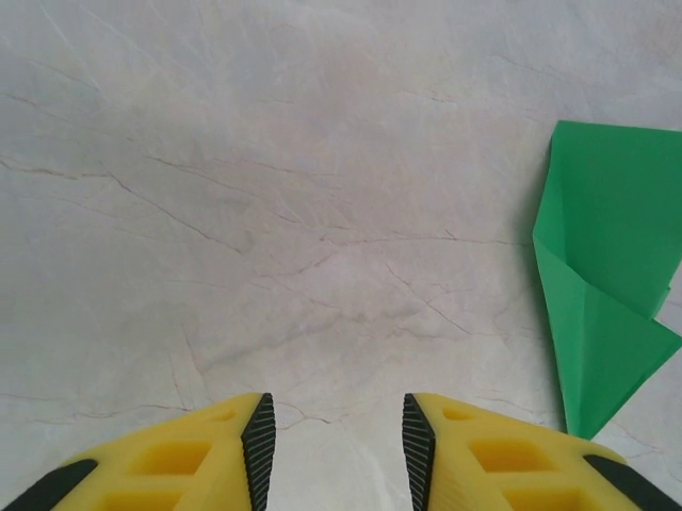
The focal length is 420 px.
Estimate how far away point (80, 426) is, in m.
0.149
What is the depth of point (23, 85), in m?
0.160
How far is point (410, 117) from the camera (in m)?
0.227
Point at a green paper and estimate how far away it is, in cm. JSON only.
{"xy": [607, 233], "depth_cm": 23.4}
